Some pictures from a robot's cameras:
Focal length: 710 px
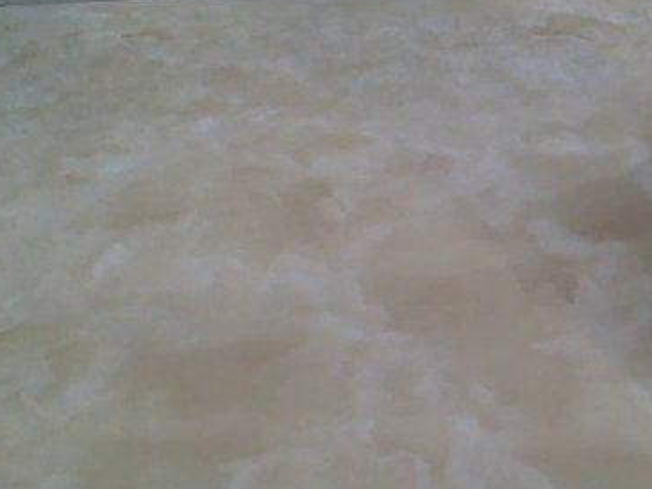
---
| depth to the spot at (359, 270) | 24 centimetres |
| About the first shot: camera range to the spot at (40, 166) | 30 centimetres |
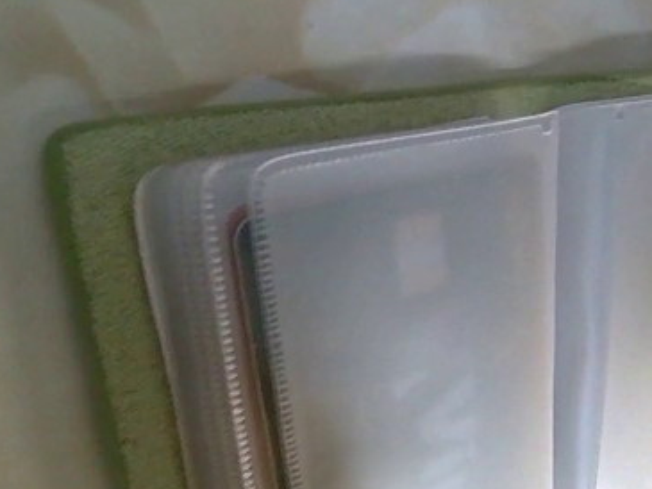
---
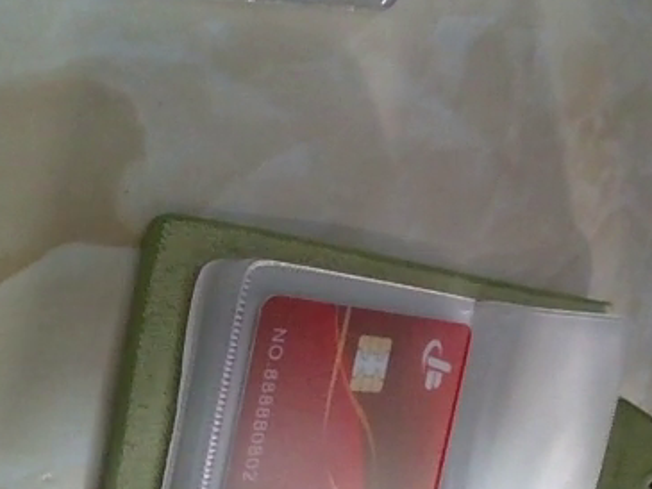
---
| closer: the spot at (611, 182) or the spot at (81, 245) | The spot at (81, 245) |
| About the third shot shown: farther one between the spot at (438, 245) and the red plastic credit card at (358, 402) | The spot at (438, 245) |
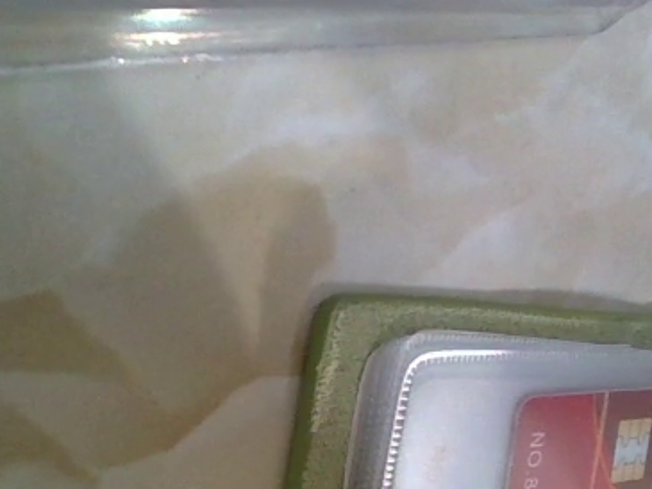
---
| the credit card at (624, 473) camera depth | 11 centimetres |
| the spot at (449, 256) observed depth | 10 centimetres |
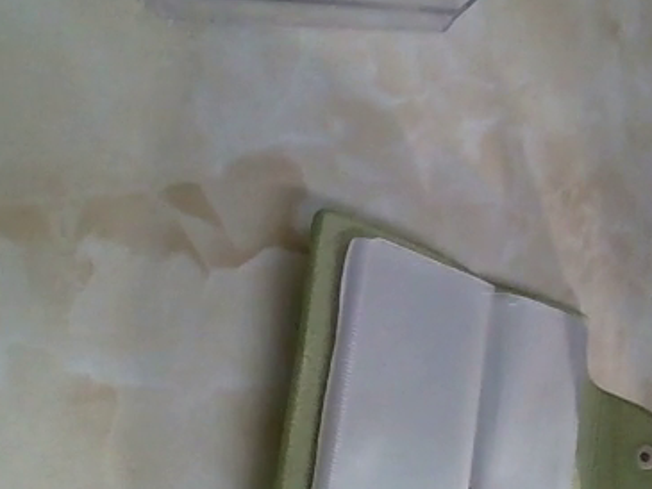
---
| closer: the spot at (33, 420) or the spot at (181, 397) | The spot at (33, 420) |
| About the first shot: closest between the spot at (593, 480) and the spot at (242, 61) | The spot at (593, 480) |
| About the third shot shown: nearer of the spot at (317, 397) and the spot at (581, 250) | The spot at (317, 397) |
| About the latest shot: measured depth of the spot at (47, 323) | 14 centimetres |
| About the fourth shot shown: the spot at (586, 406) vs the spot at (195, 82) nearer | The spot at (195, 82) |
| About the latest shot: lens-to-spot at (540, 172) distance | 26 centimetres |
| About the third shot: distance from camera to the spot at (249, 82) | 12 centimetres |
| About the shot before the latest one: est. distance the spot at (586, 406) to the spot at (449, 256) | 4 centimetres |
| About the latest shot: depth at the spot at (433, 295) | 20 centimetres |
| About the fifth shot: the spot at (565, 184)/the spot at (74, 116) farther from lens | The spot at (565, 184) |
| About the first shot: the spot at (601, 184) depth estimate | 26 centimetres |
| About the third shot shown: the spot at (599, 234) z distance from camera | 21 centimetres |
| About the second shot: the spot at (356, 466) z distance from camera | 10 centimetres |
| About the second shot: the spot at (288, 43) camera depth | 10 centimetres |
